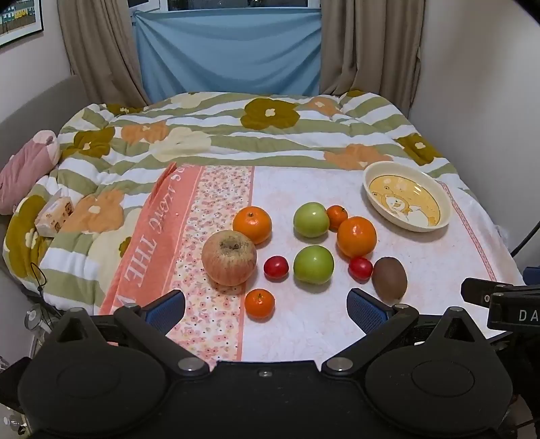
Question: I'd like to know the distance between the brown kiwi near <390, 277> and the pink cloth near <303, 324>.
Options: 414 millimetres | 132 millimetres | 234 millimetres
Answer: 132 millimetres

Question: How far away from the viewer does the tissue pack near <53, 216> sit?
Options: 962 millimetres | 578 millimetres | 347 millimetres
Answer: 578 millimetres

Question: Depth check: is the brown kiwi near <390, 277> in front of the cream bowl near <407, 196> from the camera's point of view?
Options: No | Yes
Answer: Yes

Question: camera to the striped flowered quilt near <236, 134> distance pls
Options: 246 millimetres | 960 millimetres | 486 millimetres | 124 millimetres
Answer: 960 millimetres

